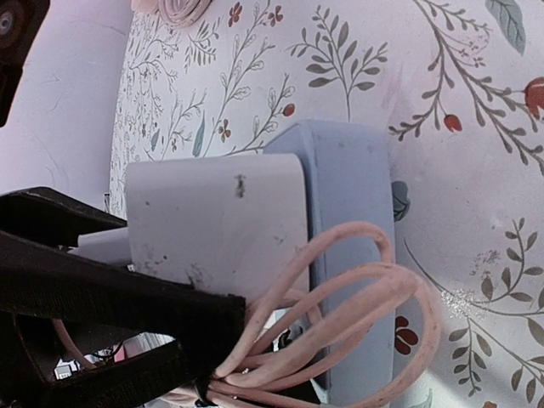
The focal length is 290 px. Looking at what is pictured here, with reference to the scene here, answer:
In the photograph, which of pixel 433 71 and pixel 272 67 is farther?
pixel 272 67

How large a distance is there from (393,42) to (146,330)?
114 mm

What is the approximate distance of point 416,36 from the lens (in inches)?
3.14

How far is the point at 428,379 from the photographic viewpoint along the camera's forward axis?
0.08 m

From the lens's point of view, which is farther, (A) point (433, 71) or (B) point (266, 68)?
(B) point (266, 68)

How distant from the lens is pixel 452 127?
7.6 centimetres

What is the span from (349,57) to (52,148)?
0.63 m

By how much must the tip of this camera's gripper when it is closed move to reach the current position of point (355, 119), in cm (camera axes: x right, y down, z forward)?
(3.0, -8.4, 1.0)

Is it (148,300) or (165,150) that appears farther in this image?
(165,150)

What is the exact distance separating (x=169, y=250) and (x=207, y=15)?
20.3 cm

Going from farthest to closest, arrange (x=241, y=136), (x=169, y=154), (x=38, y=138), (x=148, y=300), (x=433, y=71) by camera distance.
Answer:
(x=38, y=138), (x=169, y=154), (x=241, y=136), (x=433, y=71), (x=148, y=300)

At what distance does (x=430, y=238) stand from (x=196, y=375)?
0.08m

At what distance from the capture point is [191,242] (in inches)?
2.47

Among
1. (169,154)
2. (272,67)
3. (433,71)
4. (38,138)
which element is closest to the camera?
(433,71)

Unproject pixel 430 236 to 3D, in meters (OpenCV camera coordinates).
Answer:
(0.051, 0.011, 0.084)

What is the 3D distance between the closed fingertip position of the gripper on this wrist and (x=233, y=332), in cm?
4.1

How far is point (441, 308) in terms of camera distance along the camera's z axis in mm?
81

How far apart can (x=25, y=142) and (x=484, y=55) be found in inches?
27.00

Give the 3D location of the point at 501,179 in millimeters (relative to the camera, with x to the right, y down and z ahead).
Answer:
(65, -6, 65)

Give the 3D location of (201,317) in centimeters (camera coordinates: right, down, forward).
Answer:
(-1.5, 2.5, 5.7)

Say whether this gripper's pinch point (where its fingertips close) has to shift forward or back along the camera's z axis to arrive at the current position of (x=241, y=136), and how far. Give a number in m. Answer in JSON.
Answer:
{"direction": "forward", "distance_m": 0.068}

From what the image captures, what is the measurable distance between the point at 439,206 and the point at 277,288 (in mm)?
58

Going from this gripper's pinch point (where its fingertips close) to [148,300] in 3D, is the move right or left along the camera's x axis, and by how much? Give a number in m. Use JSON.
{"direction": "left", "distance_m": 0.026}

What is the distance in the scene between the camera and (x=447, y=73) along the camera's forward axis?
0.07m

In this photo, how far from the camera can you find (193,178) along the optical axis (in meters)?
0.06

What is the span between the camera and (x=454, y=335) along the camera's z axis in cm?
7.7

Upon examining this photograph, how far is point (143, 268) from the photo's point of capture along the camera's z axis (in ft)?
0.20
